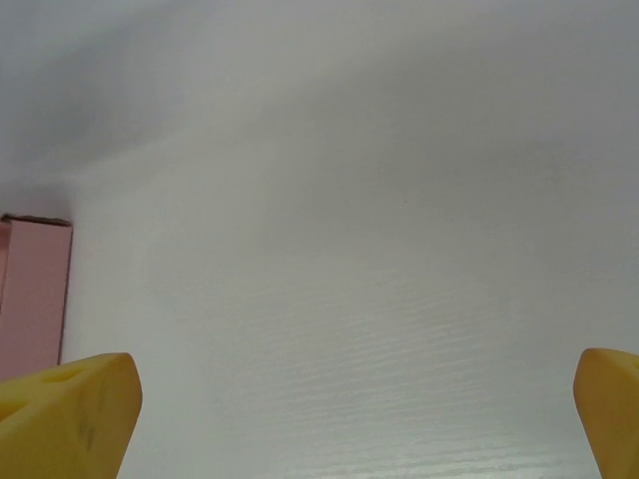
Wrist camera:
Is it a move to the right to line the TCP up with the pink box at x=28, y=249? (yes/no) No.
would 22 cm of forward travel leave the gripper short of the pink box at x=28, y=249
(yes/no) No.
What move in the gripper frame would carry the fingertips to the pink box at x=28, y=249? 19.5 cm left / 6.7 cm down / 15.5 cm forward.
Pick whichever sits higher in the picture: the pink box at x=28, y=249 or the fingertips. The pink box at x=28, y=249.
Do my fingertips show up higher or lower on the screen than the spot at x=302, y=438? Higher.
